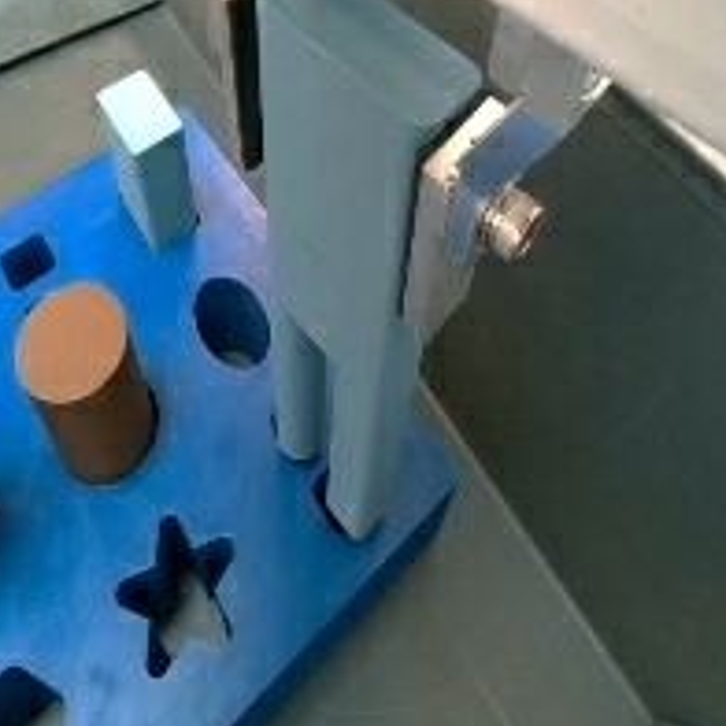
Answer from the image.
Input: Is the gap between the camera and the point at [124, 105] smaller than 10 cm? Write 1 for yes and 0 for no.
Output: 0
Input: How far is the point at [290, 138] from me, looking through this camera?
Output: around 13.5 cm
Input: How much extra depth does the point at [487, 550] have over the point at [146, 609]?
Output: around 5.4 cm
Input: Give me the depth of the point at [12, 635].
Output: around 20.6 cm
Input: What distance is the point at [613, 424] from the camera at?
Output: around 25.1 cm
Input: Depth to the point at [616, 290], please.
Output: around 23.6 cm
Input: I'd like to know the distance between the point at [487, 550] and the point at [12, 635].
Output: around 20.9 cm
